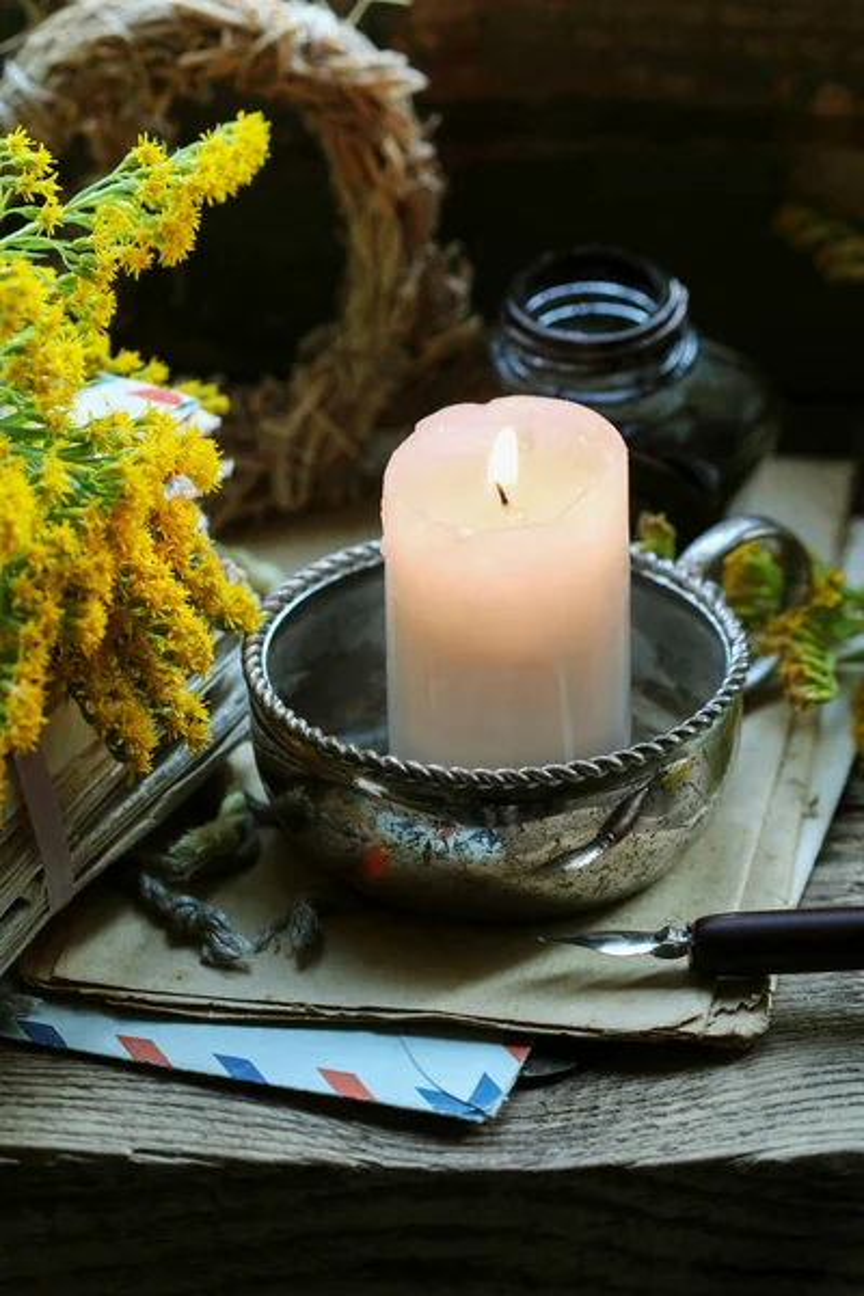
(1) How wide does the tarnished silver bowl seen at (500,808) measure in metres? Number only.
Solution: 0.114
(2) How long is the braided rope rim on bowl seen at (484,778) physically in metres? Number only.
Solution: 0.118
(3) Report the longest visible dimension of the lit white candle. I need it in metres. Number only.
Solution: 0.089
